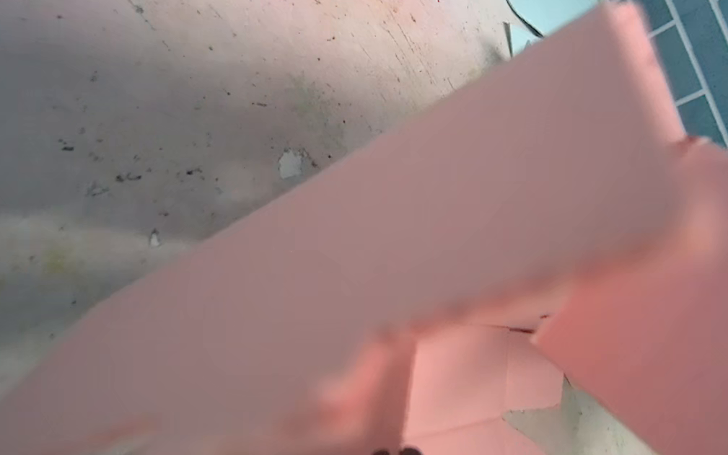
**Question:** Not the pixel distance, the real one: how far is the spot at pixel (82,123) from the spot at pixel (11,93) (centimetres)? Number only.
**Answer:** 1.9

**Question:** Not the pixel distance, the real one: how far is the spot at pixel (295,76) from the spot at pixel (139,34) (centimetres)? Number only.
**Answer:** 6.4

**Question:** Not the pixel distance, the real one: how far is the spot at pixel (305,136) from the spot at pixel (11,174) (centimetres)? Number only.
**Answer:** 10.2

